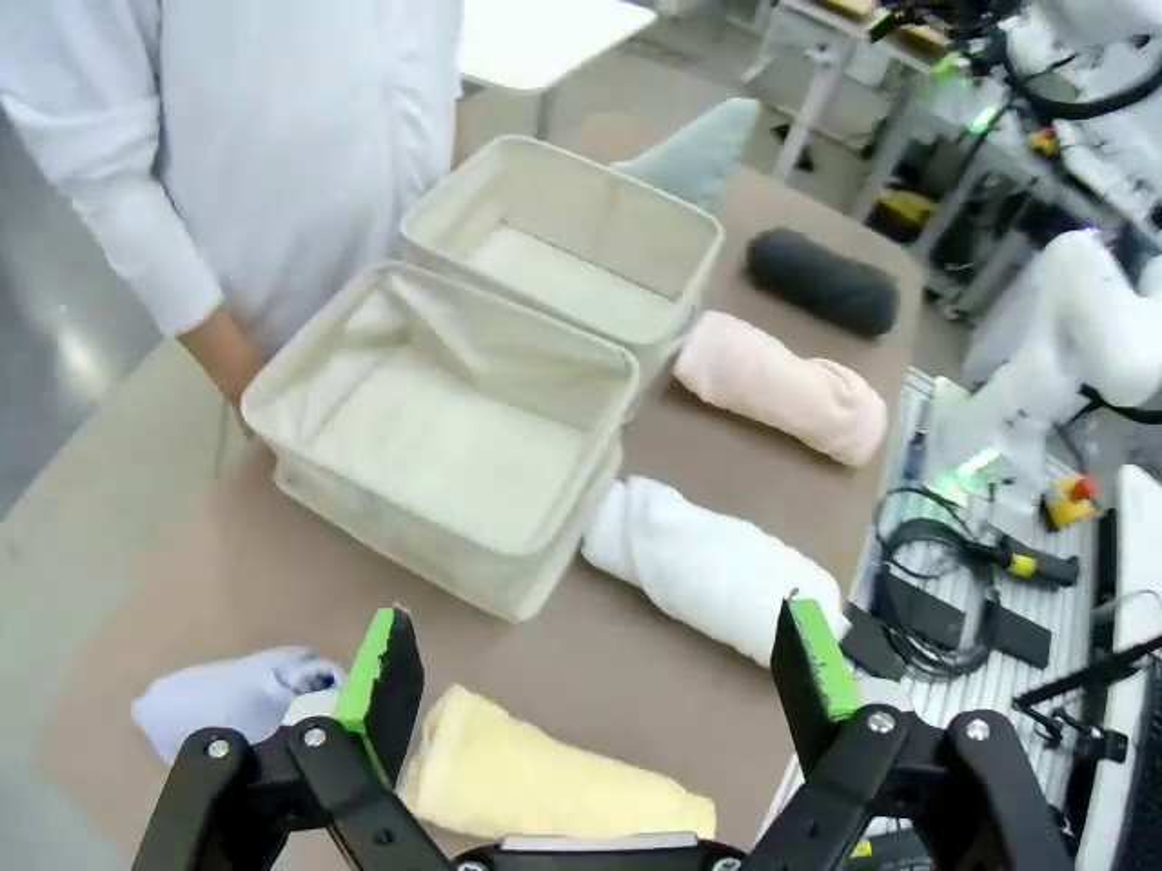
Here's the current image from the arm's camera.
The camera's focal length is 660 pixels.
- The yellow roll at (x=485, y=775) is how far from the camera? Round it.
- Approximately 17 in.
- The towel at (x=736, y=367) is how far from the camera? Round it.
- Approximately 26 in.
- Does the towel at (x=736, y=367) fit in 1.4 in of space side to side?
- No.
